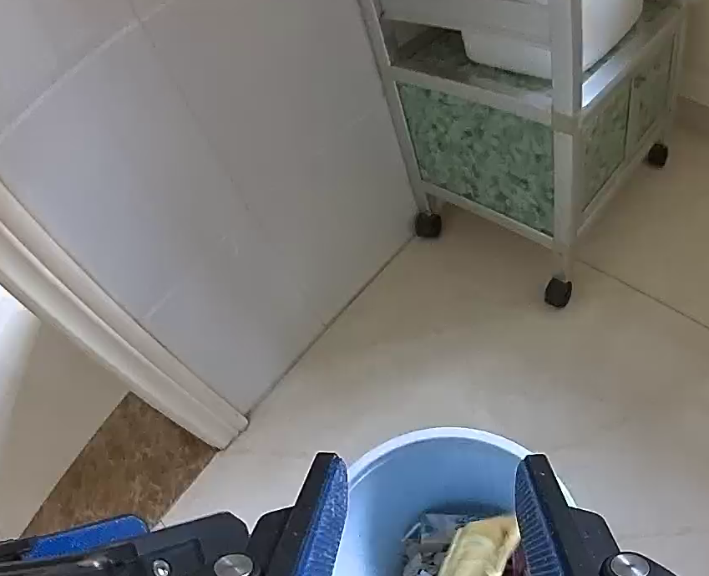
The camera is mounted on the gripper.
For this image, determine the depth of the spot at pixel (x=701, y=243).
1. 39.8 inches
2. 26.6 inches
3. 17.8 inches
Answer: 2. 26.6 inches
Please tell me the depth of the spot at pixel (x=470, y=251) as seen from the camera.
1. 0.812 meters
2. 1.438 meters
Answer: 1. 0.812 meters
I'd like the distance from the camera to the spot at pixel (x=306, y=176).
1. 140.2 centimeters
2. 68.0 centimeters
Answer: 2. 68.0 centimeters
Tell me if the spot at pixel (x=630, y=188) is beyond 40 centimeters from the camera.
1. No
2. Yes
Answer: 2. Yes
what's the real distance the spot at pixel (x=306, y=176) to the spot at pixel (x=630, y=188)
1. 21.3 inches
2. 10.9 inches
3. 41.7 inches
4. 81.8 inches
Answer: 1. 21.3 inches
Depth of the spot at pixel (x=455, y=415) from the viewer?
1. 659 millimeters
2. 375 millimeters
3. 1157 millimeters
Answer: 1. 659 millimeters
